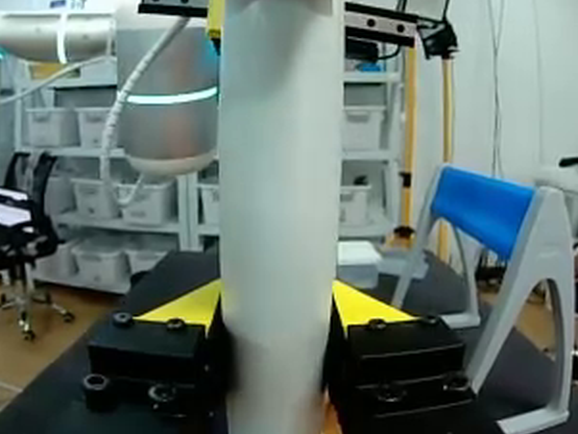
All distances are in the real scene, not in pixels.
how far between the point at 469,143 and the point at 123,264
2.38 meters.
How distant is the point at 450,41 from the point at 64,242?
2.64 meters.
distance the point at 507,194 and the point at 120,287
2.33 meters.
